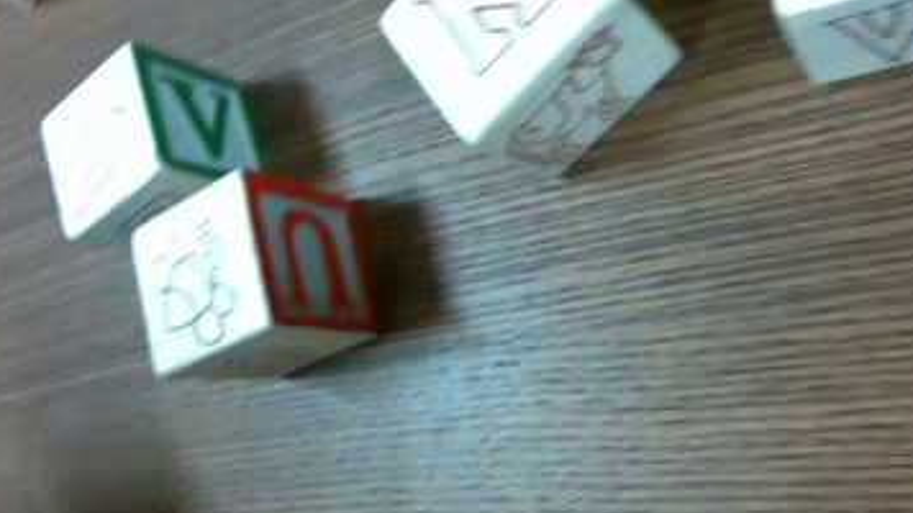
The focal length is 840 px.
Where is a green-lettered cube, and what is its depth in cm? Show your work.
Position in the image: (150, 129)
Opposite edges: (54, 181), (237, 82)
Size in pixels = √((237 - 54)² + (181 - 82)²) = 208 px
Real size ≈ 4.2 cm
Depth = focal length × real size / size in pixels = 840 × 4.2 / 208 = 17.0 cm
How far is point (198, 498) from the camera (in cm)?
18.5
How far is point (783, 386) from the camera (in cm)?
12.7
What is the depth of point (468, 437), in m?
0.15
